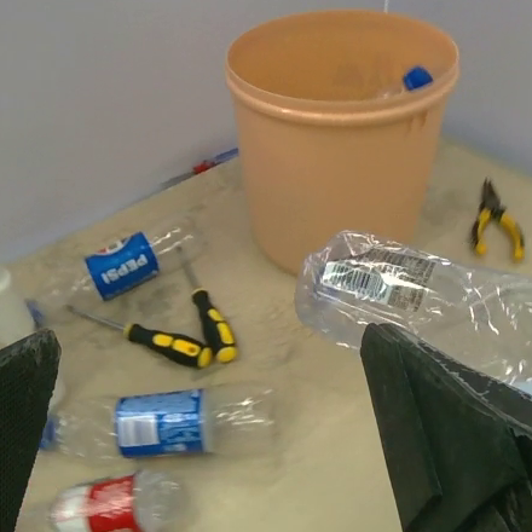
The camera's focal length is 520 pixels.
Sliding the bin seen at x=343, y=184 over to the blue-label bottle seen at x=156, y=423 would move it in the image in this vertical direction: down.
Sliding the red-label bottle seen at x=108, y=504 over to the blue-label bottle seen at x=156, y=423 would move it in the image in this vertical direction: up.
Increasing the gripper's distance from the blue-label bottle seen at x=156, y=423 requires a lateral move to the right.
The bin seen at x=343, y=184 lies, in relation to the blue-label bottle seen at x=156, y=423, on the right side of it in the image.
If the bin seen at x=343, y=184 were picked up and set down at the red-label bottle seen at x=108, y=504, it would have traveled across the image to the left.
